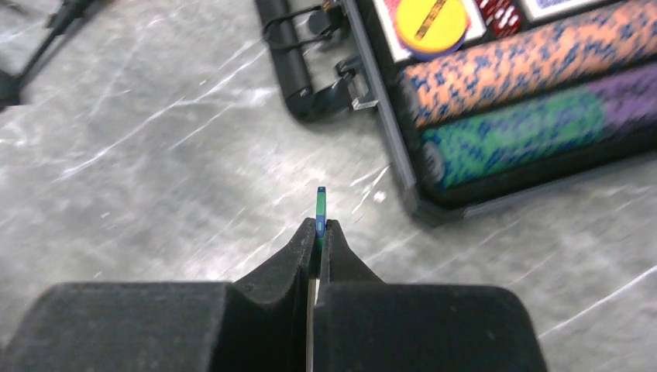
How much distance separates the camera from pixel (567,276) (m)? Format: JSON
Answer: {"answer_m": 0.233}
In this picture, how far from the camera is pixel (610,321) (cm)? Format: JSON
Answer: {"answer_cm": 22.8}
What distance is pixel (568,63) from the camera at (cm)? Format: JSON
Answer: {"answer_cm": 20.9}
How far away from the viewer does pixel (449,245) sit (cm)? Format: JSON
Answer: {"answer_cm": 23.9}
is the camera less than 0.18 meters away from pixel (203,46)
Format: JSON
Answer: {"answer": false}
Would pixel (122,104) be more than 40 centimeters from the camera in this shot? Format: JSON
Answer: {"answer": false}
